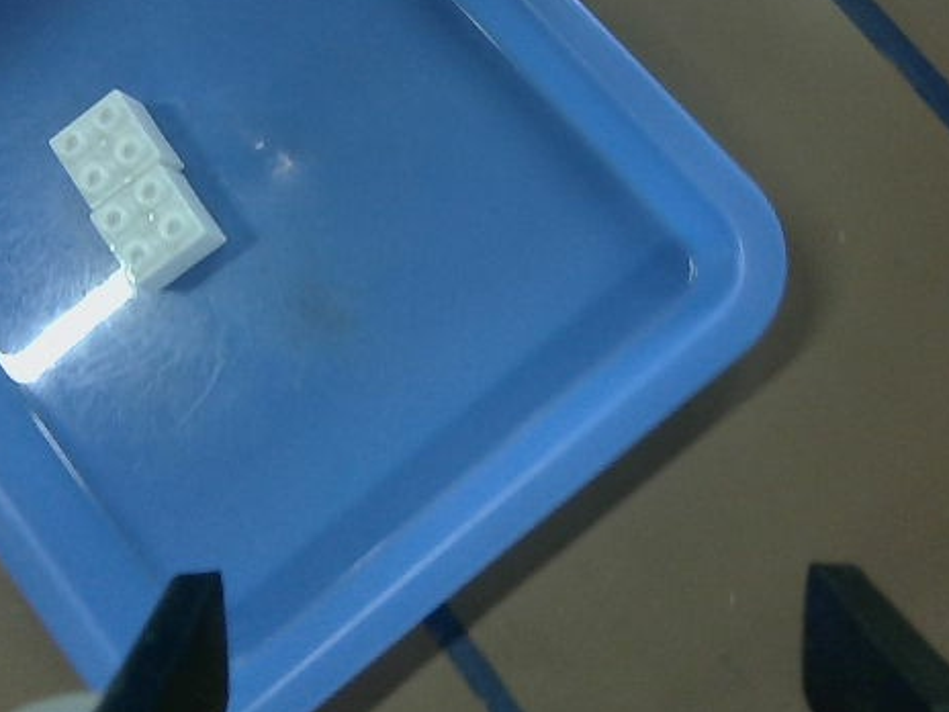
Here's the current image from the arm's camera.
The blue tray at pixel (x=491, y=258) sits 17.8 centimeters from the gripper's fingertips.
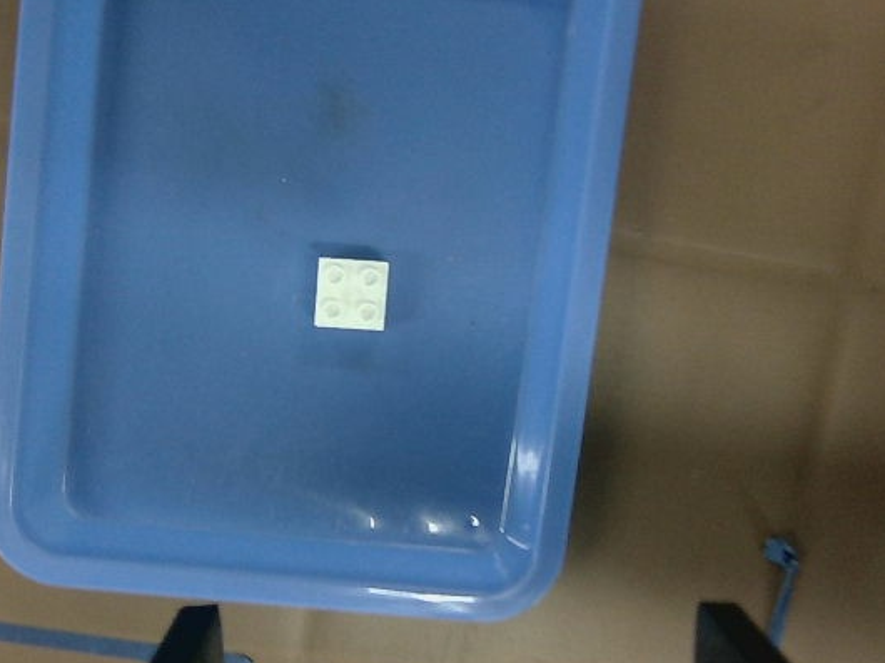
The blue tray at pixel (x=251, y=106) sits 28.5 centimeters from the gripper's fingertips.
